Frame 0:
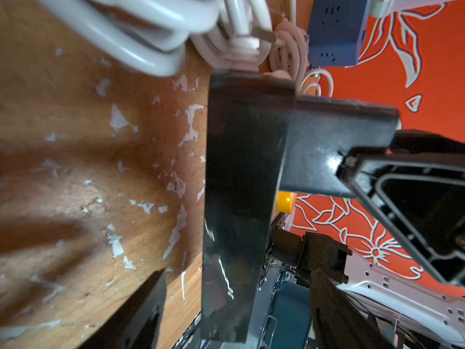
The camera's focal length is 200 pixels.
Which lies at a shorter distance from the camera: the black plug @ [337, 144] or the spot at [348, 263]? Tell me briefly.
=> The black plug @ [337, 144], I think.
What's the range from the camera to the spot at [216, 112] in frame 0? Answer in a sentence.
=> I'd say 7.0 cm.
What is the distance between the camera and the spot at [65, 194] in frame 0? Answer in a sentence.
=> The spot at [65, 194] in frame 0 sits about 7.9 cm away.
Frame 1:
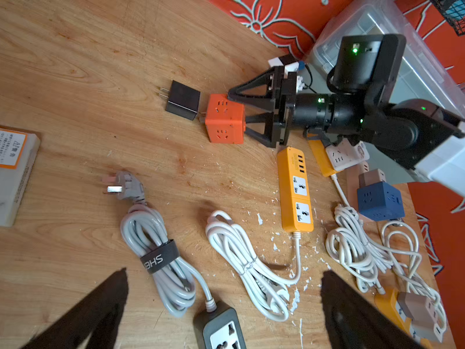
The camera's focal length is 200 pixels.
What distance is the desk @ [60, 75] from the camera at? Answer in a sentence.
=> I'd say 25.5 cm.
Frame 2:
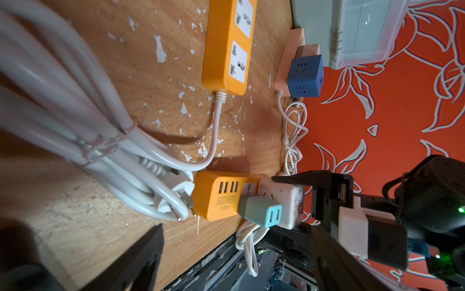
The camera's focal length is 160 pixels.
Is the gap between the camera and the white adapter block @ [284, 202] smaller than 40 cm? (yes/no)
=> Yes.
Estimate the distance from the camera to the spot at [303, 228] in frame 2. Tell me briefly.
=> 23.6 cm or so.
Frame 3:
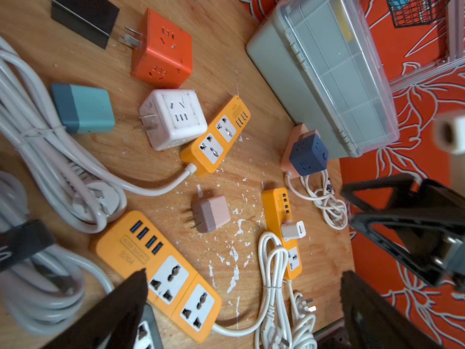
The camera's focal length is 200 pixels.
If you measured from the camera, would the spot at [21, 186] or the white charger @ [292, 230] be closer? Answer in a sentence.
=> The spot at [21, 186] sits closer.
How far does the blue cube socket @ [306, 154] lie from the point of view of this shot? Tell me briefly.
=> Depth: 40.0 cm.
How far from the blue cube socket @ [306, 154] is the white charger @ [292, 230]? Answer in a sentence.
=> My estimate is 15.0 cm.
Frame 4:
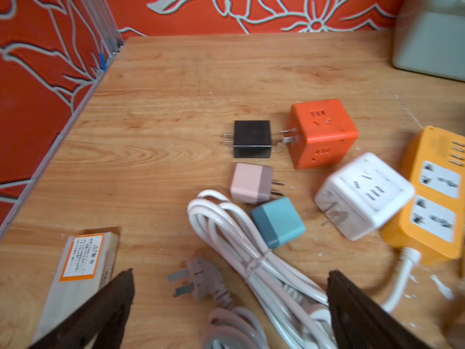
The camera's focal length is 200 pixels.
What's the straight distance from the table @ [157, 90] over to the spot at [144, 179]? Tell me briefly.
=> Straight line: 18.5 cm.
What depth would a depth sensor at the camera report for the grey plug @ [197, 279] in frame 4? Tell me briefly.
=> About 17.5 cm from the camera.
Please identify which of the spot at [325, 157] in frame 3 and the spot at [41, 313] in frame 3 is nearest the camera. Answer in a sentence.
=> The spot at [41, 313] in frame 3 is nearer the lens.
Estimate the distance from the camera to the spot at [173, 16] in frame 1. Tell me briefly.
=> Approximately 39.2 cm.
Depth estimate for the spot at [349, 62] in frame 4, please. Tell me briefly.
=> Somewhere near 37.9 cm.
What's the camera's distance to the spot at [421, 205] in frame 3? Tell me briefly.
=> Maybe 21.2 cm.
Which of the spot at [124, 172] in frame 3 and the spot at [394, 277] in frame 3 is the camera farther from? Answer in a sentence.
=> The spot at [394, 277] in frame 3 is farther.
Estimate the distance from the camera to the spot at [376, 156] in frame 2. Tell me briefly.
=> Close to 57.6 cm.
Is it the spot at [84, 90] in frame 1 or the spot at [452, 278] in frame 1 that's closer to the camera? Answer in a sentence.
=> The spot at [84, 90] in frame 1 is nearer.
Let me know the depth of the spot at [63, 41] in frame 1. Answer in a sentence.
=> I'd estimate 26.9 cm.
